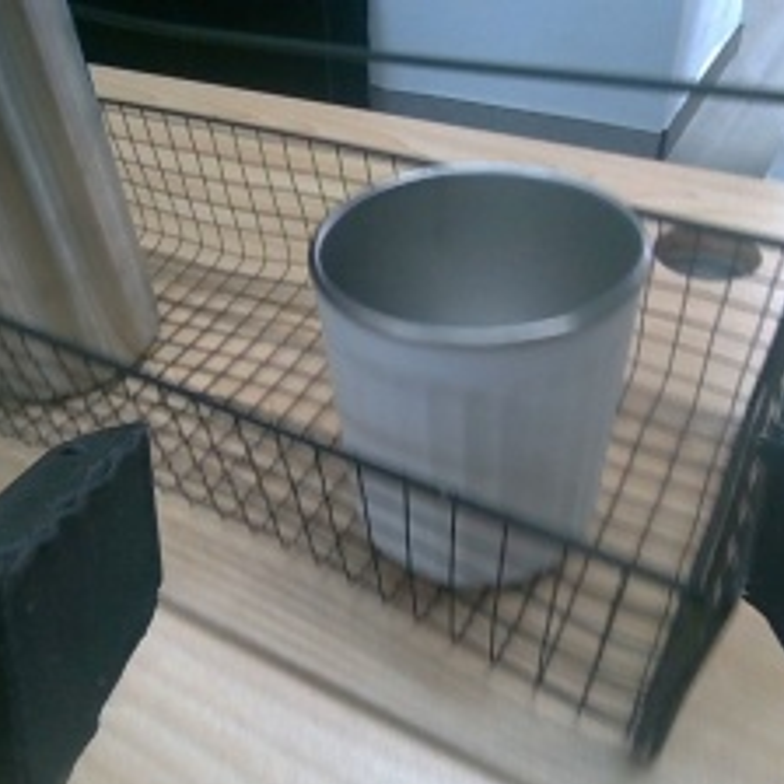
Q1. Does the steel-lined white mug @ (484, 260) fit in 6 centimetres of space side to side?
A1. no

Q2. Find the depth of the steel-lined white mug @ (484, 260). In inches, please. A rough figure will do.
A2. The distance between the lens and the steel-lined white mug @ (484, 260) is 10 inches.

